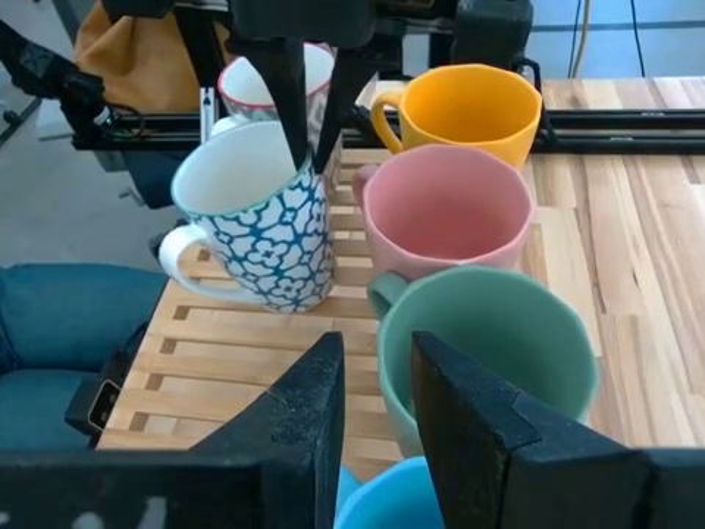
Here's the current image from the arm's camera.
The green mug at 489,310 is the destination. Which way should the patterned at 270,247 be pushed: left or right? right
Which horizontal direction does the pink round ceramic mug at 444,199 take toward the patterned in this image, right or left? left
Which way — left or right — should the gripper slide to avoid the orange mug at 469,105? left
